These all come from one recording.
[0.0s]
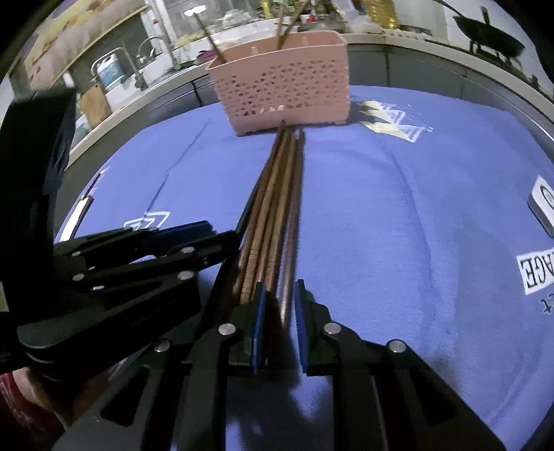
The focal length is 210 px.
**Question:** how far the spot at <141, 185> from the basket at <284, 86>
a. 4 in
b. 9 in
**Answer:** b

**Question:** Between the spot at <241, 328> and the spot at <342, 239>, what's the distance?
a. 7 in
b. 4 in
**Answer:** b

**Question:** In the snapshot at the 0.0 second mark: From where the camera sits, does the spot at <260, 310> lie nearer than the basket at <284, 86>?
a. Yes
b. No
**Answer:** a

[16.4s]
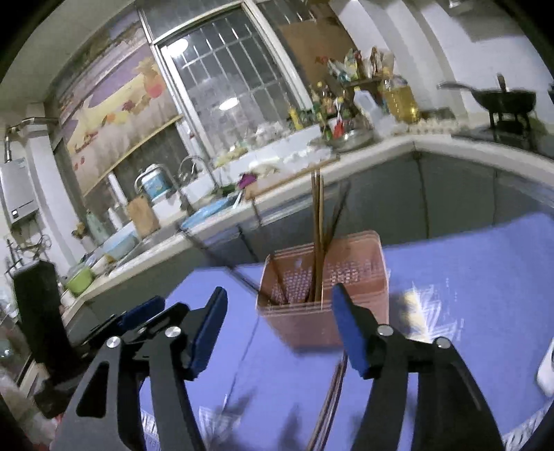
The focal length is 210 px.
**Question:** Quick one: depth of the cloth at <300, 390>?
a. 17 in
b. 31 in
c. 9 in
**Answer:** c

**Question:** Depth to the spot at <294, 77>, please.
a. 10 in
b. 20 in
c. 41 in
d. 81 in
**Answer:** c

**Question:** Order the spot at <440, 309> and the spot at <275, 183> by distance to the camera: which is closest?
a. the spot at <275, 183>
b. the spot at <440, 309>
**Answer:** b

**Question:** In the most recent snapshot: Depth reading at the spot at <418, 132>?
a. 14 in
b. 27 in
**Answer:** b

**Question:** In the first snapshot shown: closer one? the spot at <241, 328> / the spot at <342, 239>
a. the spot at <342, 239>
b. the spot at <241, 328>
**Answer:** b

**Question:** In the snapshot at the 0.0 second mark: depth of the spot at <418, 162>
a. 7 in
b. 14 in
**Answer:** a

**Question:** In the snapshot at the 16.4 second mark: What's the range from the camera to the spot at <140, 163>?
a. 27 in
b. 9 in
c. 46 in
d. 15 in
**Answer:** c

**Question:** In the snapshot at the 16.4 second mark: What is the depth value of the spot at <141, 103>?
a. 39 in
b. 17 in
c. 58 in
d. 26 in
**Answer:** a

